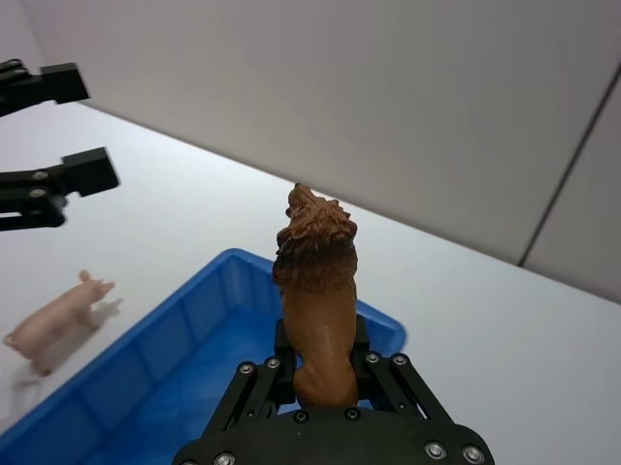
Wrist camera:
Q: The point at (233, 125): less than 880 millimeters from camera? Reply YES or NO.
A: YES.
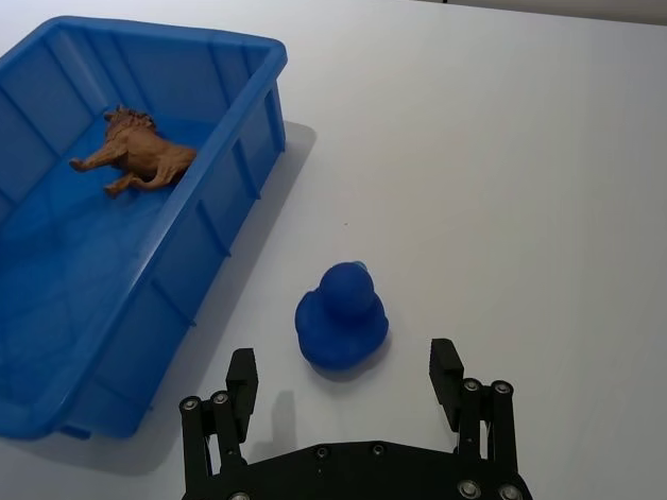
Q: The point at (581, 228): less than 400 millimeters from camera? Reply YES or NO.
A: YES.
